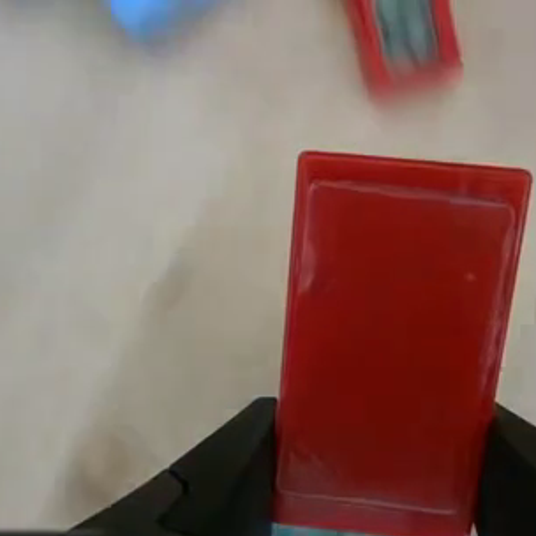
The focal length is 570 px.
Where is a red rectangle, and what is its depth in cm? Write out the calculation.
Position in the image: (408, 226)
Edges: (383, 533), (415, 160)
Span in pixels = sqrt((415 - 383)**2 + (533 - 160)**2) = 374 px
Physical span ~ 5.7 cm
Depth = focal length * physical span / span in pixels = 570 * 5.7 / 374 = 8.7 cm
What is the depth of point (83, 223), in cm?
21.8
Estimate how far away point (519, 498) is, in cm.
7.8
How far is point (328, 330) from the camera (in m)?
0.085
